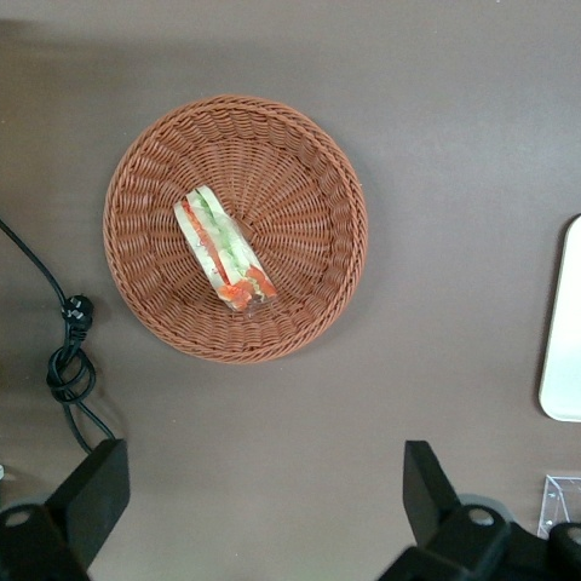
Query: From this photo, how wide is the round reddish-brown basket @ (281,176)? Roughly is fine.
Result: About 29 centimetres.
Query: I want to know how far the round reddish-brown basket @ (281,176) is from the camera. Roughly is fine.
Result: About 55 centimetres from the camera.
